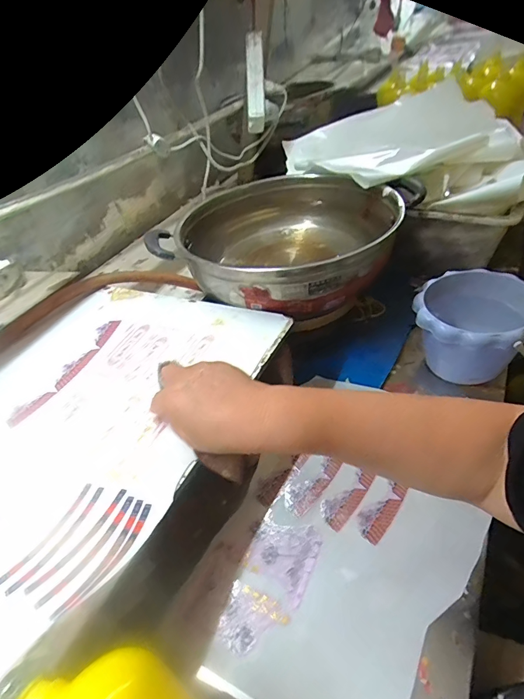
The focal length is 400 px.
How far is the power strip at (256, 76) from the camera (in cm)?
79.1
